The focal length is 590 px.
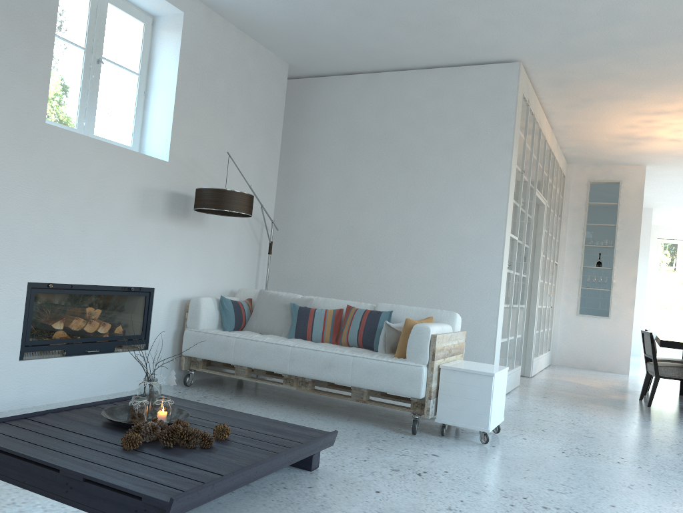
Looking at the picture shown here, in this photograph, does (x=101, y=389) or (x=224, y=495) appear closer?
(x=224, y=495)

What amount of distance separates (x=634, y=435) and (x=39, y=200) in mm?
4729

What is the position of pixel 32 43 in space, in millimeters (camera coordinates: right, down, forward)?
(-1915, -1367, 3665)

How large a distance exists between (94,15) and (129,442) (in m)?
3.37

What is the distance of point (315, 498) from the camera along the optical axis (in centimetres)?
272

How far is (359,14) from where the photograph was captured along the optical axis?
493cm

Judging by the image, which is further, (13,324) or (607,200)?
(607,200)

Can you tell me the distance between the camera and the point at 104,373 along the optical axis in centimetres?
436

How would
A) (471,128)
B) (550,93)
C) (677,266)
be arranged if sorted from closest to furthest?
(471,128) → (550,93) → (677,266)

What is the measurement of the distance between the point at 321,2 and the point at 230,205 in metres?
1.81

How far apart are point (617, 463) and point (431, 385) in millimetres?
1286

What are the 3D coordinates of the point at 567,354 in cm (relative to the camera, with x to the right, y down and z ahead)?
(361, 144, 944)

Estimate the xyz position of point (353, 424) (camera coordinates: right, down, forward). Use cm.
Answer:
(9, 114, 421)

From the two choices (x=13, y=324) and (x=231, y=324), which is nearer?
(x=13, y=324)

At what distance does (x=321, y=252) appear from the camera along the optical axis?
6327 millimetres

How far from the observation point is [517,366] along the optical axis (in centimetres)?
667

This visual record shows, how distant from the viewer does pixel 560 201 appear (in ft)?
29.9

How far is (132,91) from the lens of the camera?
4.80 m

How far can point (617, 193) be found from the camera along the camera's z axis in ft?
30.4

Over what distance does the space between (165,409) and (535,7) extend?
3914mm

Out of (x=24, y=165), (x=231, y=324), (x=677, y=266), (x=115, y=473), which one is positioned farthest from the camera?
(x=677, y=266)

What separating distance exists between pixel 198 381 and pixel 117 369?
907 mm

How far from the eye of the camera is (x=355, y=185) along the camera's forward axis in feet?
20.3
